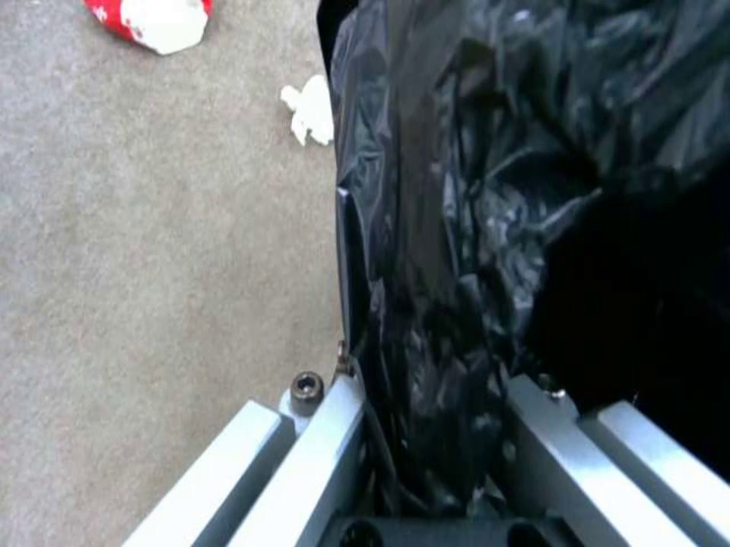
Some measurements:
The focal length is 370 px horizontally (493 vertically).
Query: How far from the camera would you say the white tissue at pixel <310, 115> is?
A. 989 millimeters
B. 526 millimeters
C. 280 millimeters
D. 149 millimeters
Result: B.
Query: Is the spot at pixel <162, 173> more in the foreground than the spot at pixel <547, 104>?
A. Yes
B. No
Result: B.
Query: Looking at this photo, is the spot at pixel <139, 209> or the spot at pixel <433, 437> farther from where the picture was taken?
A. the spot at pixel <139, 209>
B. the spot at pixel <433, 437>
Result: A.
